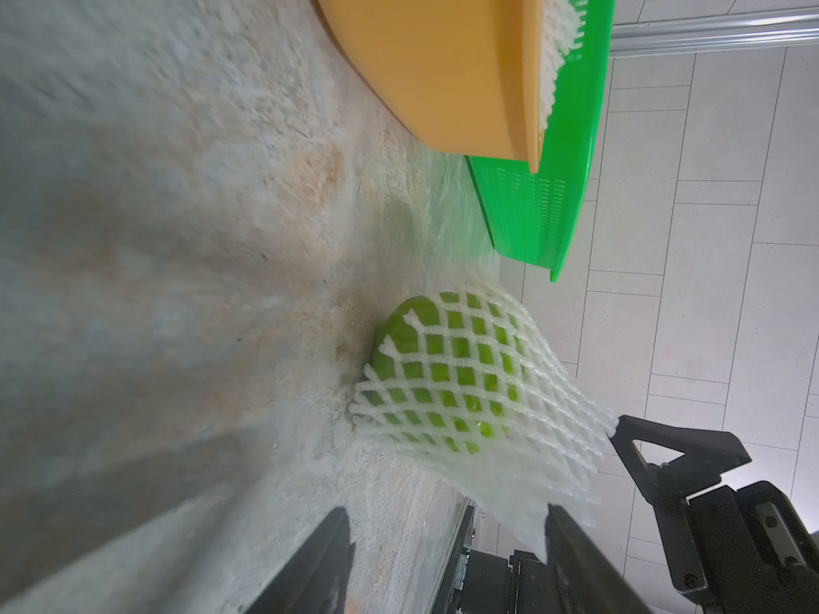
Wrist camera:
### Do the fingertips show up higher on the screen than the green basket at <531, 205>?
no

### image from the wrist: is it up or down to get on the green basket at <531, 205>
up

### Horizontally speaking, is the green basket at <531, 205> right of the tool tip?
yes

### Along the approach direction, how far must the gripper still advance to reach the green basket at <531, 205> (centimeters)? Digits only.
26.6

